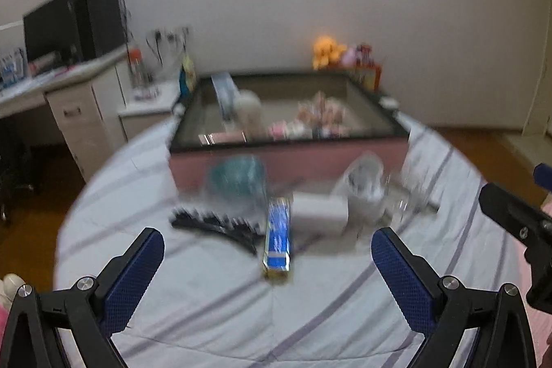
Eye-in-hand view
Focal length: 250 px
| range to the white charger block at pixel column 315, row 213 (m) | 0.198 |
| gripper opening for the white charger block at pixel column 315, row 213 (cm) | 4.7 |
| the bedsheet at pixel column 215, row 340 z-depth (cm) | 13.6 |
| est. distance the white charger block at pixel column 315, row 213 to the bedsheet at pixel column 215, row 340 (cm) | 12.5 |
